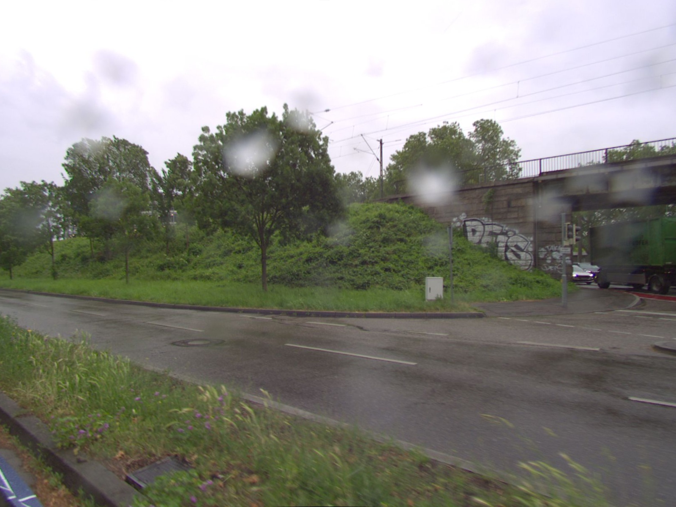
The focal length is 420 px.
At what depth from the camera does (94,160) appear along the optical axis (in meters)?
43.3

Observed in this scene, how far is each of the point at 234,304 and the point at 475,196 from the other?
56.9ft

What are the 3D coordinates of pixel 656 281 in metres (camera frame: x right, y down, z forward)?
(16.49, 1.41, 22.29)

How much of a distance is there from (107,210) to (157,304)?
559 inches

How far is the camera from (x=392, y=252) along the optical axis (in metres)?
23.7

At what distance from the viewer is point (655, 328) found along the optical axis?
1074cm

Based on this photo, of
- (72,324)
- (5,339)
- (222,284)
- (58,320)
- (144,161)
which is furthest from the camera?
(144,161)

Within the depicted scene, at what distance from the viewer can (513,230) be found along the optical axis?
83.4 ft

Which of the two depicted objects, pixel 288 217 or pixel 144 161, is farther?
pixel 144 161

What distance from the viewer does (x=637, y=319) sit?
12.5 metres

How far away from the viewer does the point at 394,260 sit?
22.9 meters

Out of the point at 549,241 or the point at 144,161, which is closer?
the point at 549,241

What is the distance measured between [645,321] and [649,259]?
13183 mm

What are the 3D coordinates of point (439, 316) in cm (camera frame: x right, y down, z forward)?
(327, 199, 1377)

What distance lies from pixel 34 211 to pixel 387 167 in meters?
49.8

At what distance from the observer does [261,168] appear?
20079 mm

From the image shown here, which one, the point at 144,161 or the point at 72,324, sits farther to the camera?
the point at 144,161

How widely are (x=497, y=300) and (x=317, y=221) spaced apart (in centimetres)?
819

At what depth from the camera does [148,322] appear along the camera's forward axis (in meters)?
12.4

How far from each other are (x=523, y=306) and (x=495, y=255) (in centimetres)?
1030

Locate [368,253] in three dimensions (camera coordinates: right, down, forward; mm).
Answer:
(1721, 15, 23710)

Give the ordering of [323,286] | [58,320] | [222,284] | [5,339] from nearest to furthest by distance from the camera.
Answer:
[5,339] < [58,320] < [323,286] < [222,284]

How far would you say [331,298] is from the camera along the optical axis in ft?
52.8
